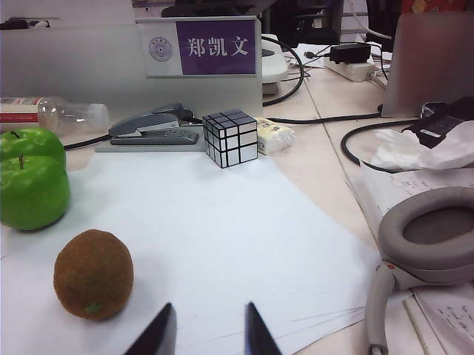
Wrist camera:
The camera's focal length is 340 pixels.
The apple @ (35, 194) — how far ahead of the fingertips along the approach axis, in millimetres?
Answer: 210 millimeters
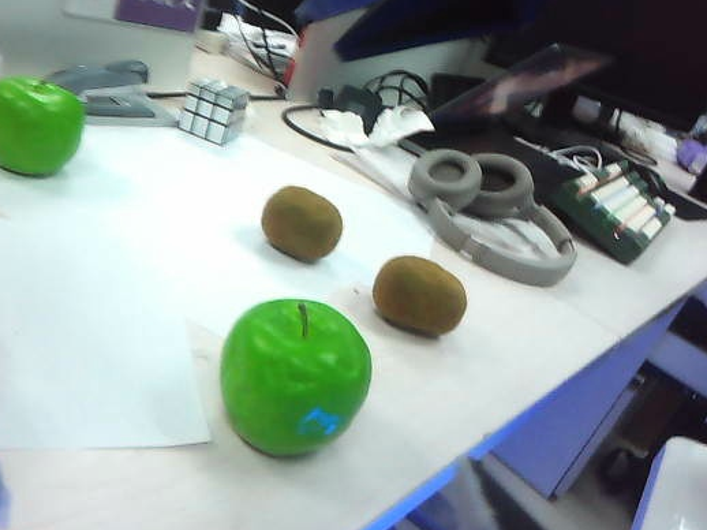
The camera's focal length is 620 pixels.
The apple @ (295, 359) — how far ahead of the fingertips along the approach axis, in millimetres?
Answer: 164 millimeters
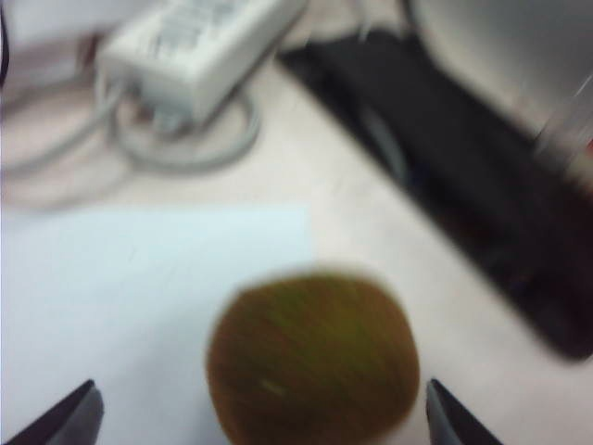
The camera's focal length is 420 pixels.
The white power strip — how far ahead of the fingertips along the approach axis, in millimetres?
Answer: 181 millimeters
